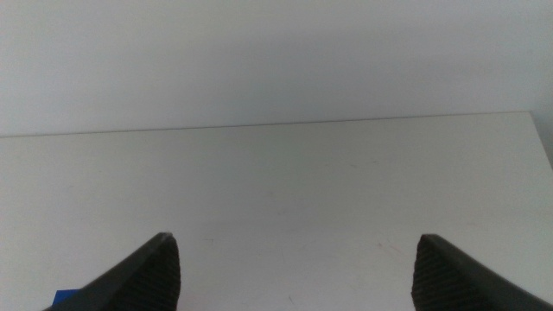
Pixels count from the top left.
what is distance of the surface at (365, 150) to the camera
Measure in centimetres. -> roughly 60.1 cm
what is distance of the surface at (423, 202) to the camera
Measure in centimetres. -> roughly 53.2 cm
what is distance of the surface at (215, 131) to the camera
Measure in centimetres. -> roughly 68.0 cm
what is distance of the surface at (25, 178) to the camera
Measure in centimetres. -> roughly 65.6 cm
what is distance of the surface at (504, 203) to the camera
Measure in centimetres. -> roughly 51.3 cm
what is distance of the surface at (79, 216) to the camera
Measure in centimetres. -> roughly 59.3 cm
